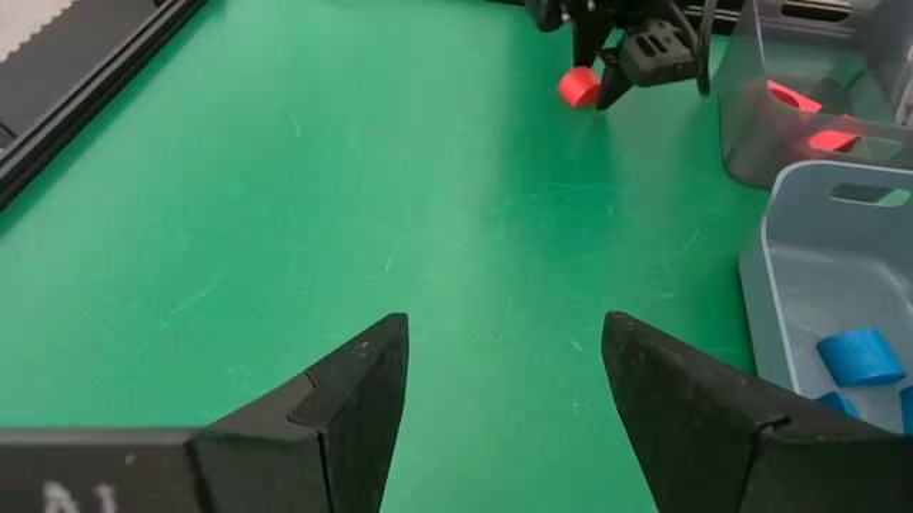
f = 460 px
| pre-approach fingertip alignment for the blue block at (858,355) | right 24 cm, down 10 cm |
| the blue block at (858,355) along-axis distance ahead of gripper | 15 cm |
